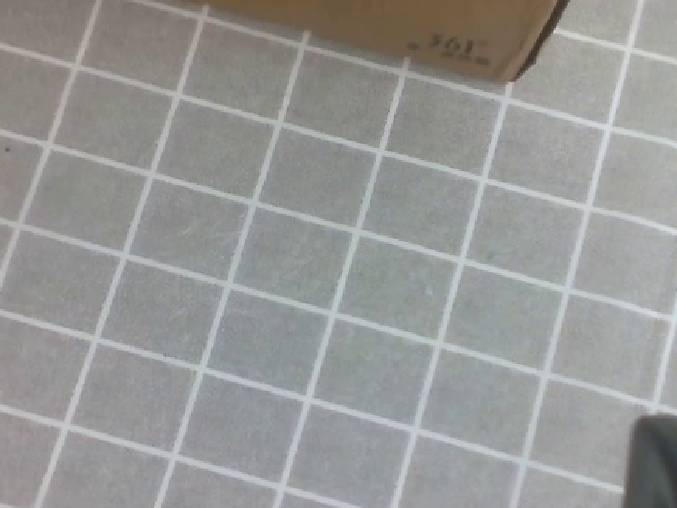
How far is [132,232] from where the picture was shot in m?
0.42

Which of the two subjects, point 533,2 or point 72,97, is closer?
point 533,2

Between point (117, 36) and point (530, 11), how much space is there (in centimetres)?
19.1

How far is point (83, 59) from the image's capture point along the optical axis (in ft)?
1.44

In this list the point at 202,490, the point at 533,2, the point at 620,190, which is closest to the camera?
the point at 533,2

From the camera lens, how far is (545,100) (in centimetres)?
43.8

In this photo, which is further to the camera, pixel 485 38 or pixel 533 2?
pixel 485 38

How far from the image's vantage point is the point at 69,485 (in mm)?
393

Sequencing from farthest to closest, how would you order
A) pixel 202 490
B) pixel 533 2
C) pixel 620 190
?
pixel 620 190, pixel 202 490, pixel 533 2

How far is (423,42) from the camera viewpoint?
0.42 m

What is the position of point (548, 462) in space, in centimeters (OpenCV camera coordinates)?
(9.0, 8.9, 39.8)

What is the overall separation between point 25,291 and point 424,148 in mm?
190

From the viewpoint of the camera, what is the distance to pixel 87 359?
406 millimetres

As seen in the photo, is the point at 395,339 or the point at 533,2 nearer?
the point at 533,2

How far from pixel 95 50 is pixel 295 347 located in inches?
6.59

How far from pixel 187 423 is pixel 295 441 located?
0.05 m

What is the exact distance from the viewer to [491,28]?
39.2 cm

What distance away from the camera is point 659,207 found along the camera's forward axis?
0.43 m

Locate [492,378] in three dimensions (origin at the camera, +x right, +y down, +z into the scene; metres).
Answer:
(0.068, 0.054, 0.406)

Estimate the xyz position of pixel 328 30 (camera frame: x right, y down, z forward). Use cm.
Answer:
(-0.5, -10.2, 43.7)

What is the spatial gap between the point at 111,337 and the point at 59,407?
3.7 cm

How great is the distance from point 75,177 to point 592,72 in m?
0.24

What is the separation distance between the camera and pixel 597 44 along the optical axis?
0.45m
